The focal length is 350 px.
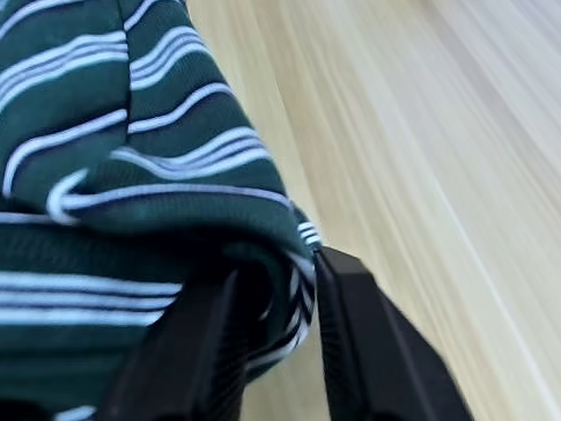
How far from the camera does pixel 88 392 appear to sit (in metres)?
0.083

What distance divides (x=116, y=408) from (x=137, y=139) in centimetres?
8.0

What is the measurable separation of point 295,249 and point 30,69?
0.106 meters

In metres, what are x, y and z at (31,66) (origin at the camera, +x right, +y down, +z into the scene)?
(-0.081, -0.047, 0.117)

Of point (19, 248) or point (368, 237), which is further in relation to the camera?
point (368, 237)

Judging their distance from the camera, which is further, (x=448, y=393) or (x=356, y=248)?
(x=356, y=248)

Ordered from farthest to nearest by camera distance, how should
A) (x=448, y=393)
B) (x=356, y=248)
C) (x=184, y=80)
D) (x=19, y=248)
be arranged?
(x=356, y=248), (x=184, y=80), (x=19, y=248), (x=448, y=393)

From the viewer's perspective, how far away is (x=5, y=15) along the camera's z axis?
128 mm

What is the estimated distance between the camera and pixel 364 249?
17.3 cm

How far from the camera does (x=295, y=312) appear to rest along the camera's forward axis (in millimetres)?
90

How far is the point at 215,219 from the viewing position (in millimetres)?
78

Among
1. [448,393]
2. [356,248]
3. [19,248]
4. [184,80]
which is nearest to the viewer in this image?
[448,393]

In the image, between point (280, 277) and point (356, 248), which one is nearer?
point (280, 277)

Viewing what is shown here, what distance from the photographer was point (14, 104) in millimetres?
109

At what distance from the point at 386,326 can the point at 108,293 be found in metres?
0.062

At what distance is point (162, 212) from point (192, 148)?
0.032m

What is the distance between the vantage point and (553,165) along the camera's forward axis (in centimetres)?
26.2

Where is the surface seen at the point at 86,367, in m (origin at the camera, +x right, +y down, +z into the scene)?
(-0.045, 0.036, 0.081)

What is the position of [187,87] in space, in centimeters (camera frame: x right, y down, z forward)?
(-3.1, -4.1, 11.9)

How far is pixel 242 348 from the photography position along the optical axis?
0.077 metres

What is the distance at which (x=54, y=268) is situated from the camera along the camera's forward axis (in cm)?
7.9

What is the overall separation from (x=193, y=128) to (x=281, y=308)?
0.061m

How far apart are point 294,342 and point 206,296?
3.8 centimetres
